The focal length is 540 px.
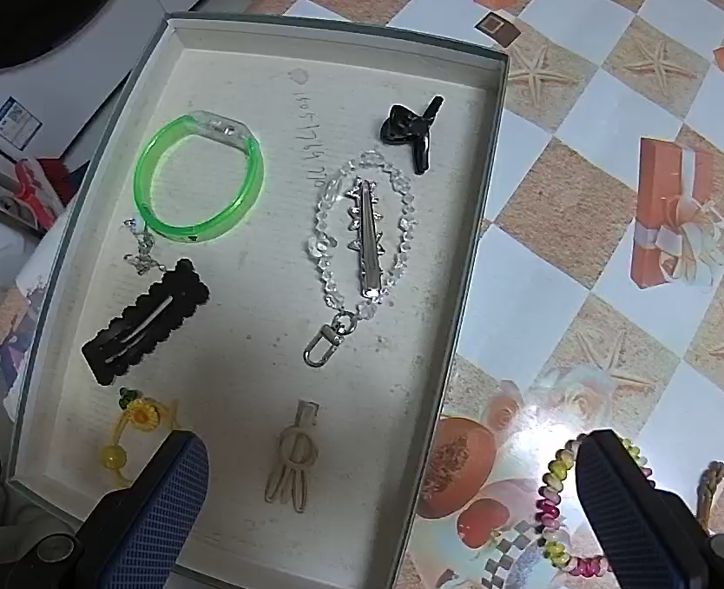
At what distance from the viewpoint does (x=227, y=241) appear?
279 mm

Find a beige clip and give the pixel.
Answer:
(296,466)

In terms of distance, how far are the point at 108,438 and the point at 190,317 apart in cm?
8.3

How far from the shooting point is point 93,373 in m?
0.261

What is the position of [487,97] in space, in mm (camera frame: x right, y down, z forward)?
(71, -113, 286)

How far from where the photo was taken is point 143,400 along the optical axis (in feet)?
0.849

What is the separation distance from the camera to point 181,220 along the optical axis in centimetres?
28.5

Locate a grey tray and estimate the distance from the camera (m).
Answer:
[474,191], 0.268 m

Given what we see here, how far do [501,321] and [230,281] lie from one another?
140 mm

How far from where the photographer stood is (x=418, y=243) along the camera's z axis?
27.0 centimetres

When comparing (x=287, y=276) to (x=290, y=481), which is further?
(x=287, y=276)

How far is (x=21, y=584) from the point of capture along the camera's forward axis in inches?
2.51

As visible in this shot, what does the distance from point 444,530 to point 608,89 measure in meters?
0.269

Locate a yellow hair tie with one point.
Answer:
(135, 430)

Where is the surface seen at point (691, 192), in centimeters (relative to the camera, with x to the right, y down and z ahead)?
(19.1, -6.0, 26.5)

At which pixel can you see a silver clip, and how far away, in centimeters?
(361, 234), 27.0 centimeters

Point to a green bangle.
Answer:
(200,178)

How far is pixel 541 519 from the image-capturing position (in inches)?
9.25

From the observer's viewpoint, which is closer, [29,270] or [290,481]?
[290,481]

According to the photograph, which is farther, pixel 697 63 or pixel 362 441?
pixel 697 63

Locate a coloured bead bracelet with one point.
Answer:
(551, 517)

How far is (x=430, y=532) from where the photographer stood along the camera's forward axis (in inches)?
9.50

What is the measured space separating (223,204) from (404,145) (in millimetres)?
103
